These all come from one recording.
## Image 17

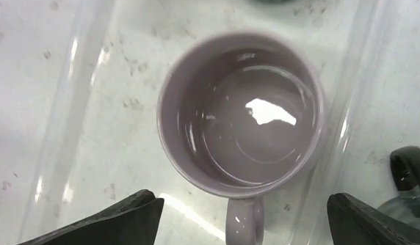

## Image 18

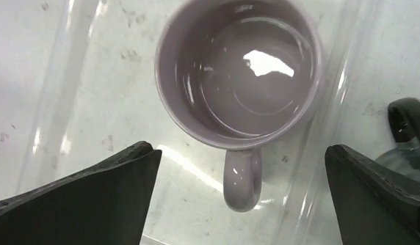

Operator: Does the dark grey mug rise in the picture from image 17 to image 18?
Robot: yes
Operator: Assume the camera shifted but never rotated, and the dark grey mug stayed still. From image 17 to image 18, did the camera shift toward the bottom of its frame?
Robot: yes
